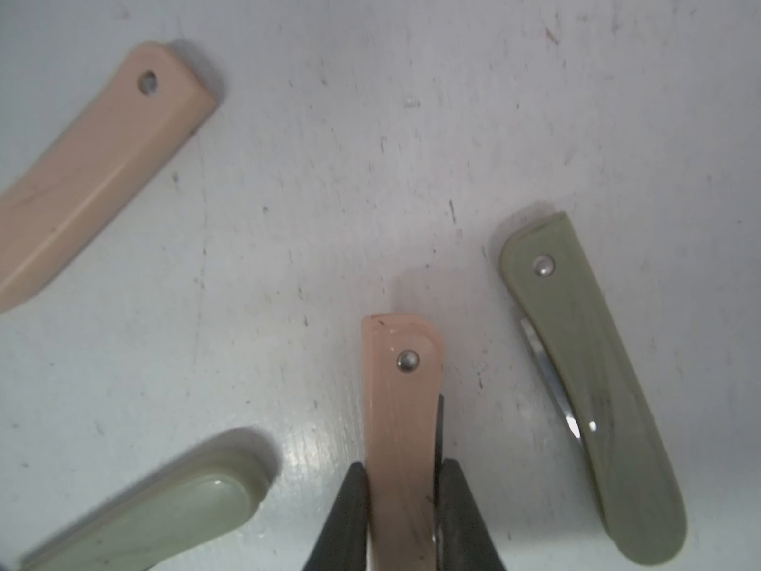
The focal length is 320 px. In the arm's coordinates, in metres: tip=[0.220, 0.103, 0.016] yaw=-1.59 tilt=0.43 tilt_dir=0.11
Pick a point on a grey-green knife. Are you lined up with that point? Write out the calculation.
Grey-green knife: at (594, 396)
Spot straight below the gripper: (391, 477)
Offset right in the image ≈ 0.054 m
Offset up in the image ≈ 0.026 m
Image right, in the arm's axes = (cos(yaw), sin(yaw)) = (cos(-1.59), sin(-1.59)) = (-0.019, -1.000)
Image up, in the arm's axes = (-sin(yaw), cos(yaw)) = (1.000, -0.019)
Move = offset right · image right + offset up · image up = 0.054 · (-0.019, -1.000) + 0.026 · (1.000, -0.019) = (0.025, -0.054) m
Goal = tip + move = (0.220, 0.103) + (0.025, -0.054) = (0.245, 0.049) m
Length of the move = √(0.025² + (-0.054)²) = 0.060 m
Lined up (within 0.02 m)? 0.060 ≥ 0.02, so no
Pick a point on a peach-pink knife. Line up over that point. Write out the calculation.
Peach-pink knife: at (404, 396)
Spot straight below the gripper: (391, 477)
Offset right in the image ≈ 0.003 m
Offset up in the image ≈ 0.026 m
Image right, in the arm's axes = (cos(yaw), sin(yaw)) = (cos(-1.59), sin(-1.59)) = (-0.019, -1.000)
Image up, in the arm's axes = (-sin(yaw), cos(yaw)) = (1.000, -0.019)
Move = offset right · image right + offset up · image up = 0.003 · (-0.019, -1.000) + 0.026 · (1.000, -0.019) = (0.026, -0.003) m
Goal = tip + move = (0.220, 0.103) + (0.026, -0.003) = (0.246, 0.100) m
Length of the move = √(0.026² + (-0.003)²) = 0.026 m
Lined up before moving (within 0.02 m)? 0.026 ≥ 0.02, so no
